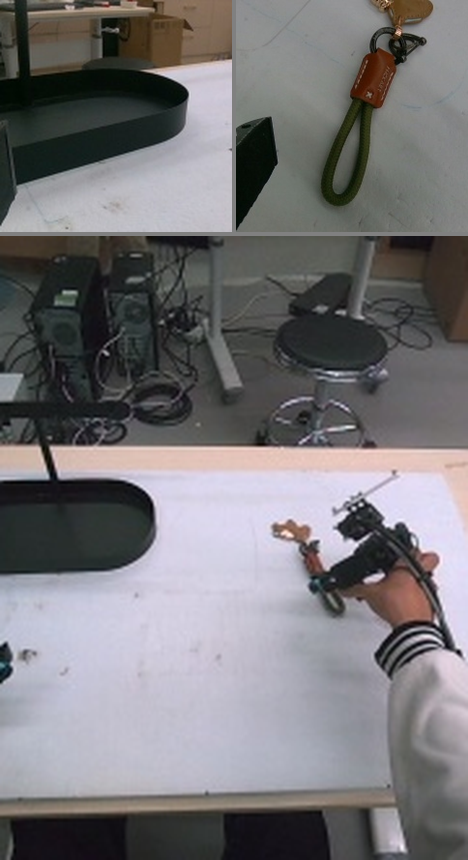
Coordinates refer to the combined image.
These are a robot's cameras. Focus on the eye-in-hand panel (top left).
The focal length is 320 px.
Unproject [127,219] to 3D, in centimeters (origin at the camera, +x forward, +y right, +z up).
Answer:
(19.9, 0.7, -6.4)

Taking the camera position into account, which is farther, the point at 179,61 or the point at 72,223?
the point at 179,61

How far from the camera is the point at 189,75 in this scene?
19.85 inches

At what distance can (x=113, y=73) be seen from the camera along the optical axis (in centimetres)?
40.5

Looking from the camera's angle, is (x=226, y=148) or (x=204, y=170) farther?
(x=226, y=148)

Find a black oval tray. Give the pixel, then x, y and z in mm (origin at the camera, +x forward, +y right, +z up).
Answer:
(43, 124), at (329, -72, -8)

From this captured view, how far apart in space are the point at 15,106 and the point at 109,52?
7.693 ft

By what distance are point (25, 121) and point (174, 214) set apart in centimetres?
19.2

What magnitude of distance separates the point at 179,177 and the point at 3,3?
5.098ft

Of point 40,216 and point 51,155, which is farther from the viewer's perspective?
point 51,155

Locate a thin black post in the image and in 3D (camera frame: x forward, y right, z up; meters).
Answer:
(19, 12), at (0.321, -0.093, 0.101)

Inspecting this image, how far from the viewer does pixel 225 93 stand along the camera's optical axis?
0.424 meters

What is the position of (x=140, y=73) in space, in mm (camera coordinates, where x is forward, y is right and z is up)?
(399, 31, 52)

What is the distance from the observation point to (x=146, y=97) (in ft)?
1.290

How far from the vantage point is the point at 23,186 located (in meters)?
0.230

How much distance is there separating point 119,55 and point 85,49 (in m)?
0.664

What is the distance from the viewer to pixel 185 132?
31.1cm

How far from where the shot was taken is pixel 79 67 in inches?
83.33

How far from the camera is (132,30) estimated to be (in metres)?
2.461
